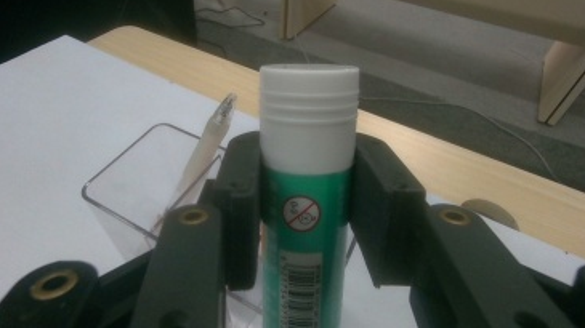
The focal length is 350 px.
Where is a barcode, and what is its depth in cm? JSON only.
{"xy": [300, 266], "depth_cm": 8.3}
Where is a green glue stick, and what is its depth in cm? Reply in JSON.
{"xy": [308, 92], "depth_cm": 7.0}
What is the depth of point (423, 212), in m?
0.072
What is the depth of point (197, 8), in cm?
201.4
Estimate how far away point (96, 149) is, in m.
0.327
